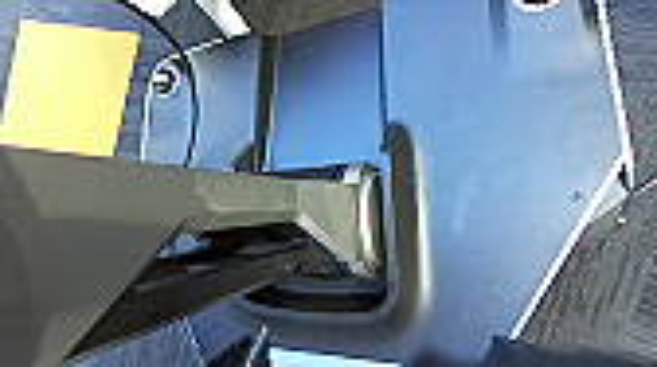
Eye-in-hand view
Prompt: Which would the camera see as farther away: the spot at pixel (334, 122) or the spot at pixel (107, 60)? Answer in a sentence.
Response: From the camera's viewpoint, the farther of the spot at pixel (334, 122) and the spot at pixel (107, 60) is the spot at pixel (107, 60).

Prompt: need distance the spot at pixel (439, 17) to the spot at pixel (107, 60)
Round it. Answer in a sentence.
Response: The Euclidean distance from the spot at pixel (439, 17) to the spot at pixel (107, 60) measures 0.97 m.

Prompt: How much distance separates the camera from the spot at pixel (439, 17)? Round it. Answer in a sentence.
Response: The scene depth at the spot at pixel (439, 17) is 0.41 m.

